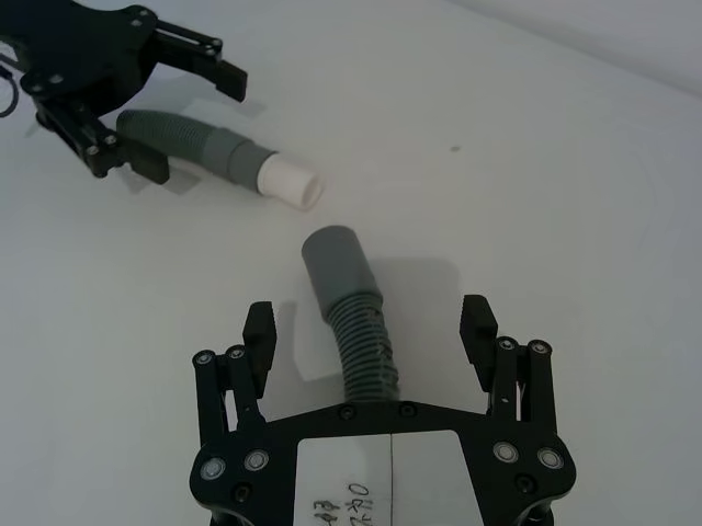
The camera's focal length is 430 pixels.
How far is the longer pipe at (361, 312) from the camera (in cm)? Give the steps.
Physical size: about 2.2 cm
Edge pixels: (327, 323), (382, 307)
Apparent size = sqrt((382 - 327)^2 + (323 - 307)^2) = 57 px
Depth = focal length * physical size / apparent size = 430 * 2.2 / 57 = 16.6 cm
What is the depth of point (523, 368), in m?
0.147
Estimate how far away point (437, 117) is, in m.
0.255
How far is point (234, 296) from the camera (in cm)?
20.1
